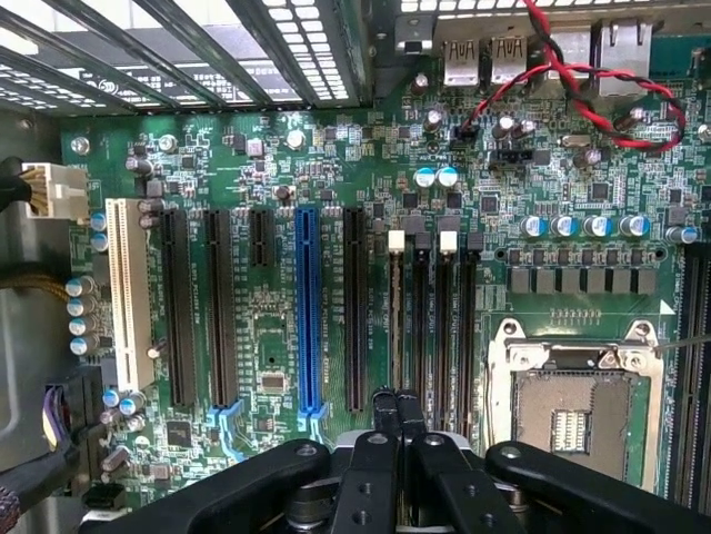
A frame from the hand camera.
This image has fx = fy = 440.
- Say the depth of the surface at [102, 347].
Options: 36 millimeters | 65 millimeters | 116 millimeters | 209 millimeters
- 209 millimeters
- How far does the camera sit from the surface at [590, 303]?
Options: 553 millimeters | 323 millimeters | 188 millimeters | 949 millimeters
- 188 millimeters
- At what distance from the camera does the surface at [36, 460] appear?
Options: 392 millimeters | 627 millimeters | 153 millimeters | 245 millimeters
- 153 millimeters
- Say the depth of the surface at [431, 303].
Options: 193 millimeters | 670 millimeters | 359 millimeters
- 193 millimeters
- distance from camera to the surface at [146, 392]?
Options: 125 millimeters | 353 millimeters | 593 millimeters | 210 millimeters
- 210 millimeters
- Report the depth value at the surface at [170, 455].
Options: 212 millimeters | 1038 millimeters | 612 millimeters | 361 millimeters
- 212 millimeters
